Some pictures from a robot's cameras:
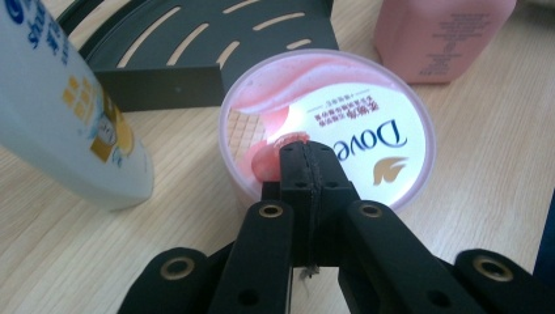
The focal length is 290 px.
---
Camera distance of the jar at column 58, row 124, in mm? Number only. 104
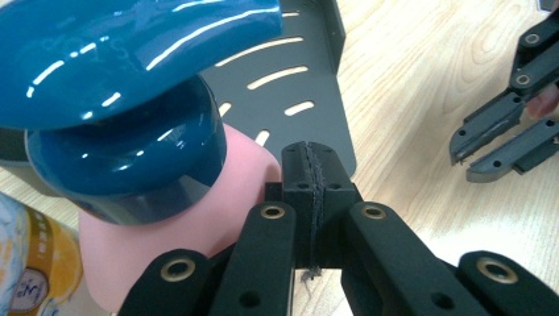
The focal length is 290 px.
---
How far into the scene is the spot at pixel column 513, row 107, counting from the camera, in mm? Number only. 135
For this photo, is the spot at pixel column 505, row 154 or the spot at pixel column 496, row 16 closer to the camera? spot at pixel column 505, row 154
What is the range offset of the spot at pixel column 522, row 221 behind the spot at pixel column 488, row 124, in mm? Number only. 45
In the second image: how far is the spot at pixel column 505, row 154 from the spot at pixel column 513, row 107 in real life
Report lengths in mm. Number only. 24
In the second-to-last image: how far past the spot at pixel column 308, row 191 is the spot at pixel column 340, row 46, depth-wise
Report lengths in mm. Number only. 181
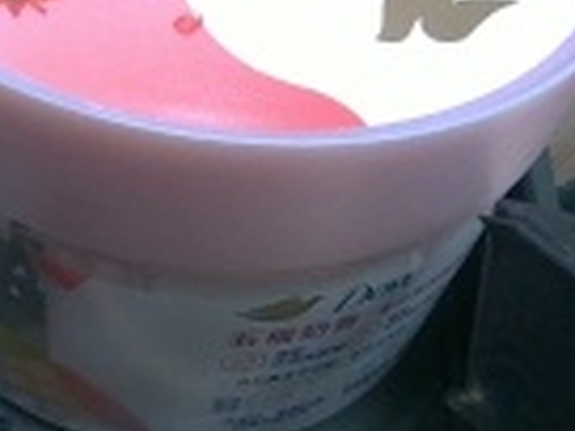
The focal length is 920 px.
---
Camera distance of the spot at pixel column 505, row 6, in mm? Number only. 101
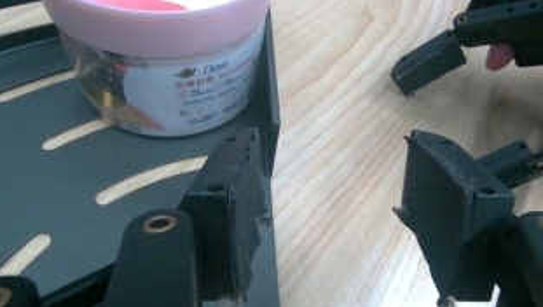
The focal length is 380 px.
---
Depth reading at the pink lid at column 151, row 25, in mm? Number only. 137
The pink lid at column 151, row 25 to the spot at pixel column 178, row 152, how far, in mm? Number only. 67
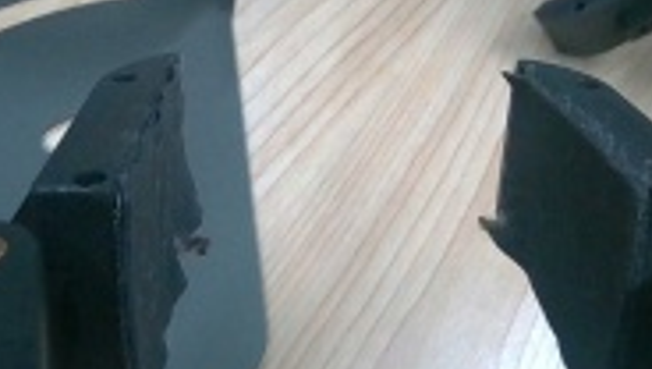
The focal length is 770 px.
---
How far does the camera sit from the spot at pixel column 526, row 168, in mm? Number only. 100
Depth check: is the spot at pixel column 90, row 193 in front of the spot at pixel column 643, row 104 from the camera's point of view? yes
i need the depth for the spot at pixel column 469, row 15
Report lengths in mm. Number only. 223
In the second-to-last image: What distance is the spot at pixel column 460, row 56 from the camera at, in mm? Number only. 212
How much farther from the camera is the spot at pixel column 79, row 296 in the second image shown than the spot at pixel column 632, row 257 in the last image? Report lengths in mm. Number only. 49
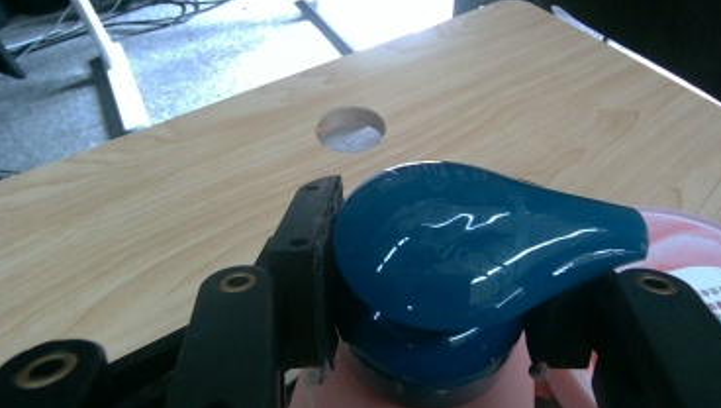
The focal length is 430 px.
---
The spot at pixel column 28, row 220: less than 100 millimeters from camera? no
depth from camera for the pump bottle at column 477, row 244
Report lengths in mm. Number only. 74
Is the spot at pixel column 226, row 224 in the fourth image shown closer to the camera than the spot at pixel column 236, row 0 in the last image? yes
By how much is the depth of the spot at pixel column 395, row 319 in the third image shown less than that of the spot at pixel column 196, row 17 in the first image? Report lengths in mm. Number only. 172
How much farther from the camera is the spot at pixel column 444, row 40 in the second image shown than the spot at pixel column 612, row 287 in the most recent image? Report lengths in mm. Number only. 207
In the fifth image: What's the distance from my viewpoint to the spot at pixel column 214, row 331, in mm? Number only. 160
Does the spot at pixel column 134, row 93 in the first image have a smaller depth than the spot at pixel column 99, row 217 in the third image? no
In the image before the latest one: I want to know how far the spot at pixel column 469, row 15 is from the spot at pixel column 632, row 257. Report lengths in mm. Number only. 156
